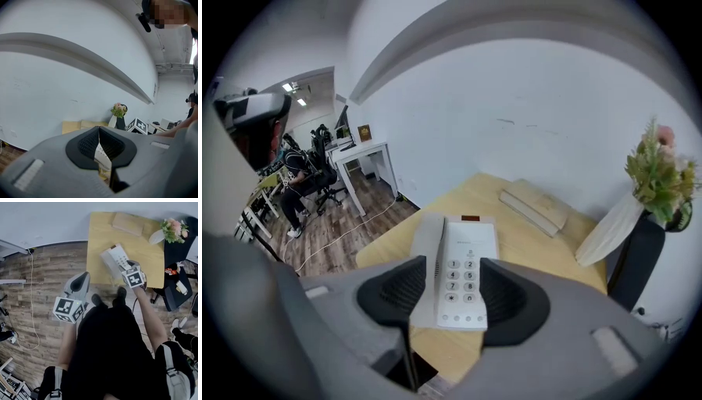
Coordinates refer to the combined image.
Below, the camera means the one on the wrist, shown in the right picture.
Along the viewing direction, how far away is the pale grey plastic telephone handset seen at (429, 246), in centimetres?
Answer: 22.2
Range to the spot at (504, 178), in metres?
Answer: 0.542
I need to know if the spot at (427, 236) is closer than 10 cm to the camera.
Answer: no
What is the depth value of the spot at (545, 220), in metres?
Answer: 0.290
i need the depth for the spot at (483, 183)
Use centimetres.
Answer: 51.8
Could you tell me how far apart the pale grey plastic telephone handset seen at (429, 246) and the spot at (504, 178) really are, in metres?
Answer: 0.479
